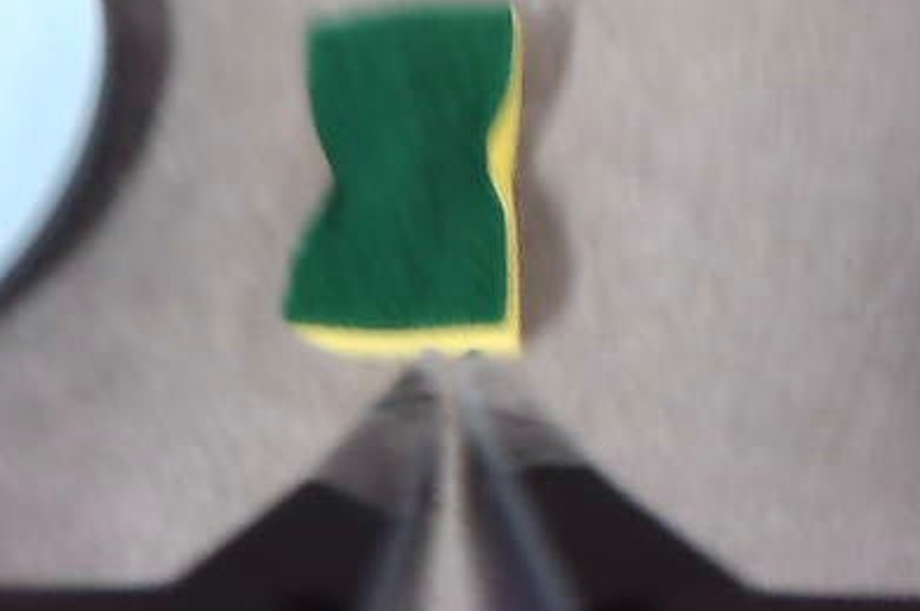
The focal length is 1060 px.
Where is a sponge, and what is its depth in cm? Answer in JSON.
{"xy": [403, 271], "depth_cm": 29.3}
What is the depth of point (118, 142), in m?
0.38
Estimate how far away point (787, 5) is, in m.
0.32
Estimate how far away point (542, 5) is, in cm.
34.4
